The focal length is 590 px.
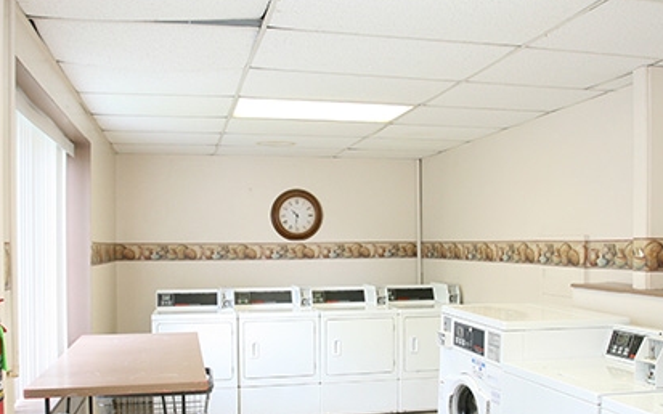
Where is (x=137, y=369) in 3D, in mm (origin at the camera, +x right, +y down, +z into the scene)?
(-898, 753, 2592)

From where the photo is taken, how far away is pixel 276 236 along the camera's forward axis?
5770 mm

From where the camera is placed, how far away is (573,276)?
12.6 ft

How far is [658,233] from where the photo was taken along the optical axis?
311cm

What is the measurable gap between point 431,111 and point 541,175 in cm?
92

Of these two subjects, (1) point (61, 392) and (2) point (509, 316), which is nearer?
(1) point (61, 392)

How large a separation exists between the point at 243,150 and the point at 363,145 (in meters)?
1.11

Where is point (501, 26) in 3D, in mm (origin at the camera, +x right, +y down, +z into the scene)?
(690, -724, 2536)

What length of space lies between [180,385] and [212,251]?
3.36 m

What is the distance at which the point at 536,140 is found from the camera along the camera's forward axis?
4271 mm

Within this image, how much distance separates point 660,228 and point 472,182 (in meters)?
2.10

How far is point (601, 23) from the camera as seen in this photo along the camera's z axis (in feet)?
8.31

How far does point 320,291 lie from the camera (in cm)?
507

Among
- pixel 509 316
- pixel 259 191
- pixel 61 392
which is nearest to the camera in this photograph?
pixel 61 392

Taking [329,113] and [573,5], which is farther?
[329,113]

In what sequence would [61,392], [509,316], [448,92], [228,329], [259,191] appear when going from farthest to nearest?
[259,191], [228,329], [448,92], [509,316], [61,392]

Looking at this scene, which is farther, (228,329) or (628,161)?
(228,329)

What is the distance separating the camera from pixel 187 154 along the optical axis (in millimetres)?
5599

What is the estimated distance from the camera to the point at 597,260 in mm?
3629

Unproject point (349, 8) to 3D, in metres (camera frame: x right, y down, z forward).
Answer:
(0.06, -0.74, 2.34)

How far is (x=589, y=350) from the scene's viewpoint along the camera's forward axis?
9.48 feet

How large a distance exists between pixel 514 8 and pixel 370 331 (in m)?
3.17

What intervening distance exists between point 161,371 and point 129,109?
77.7 inches
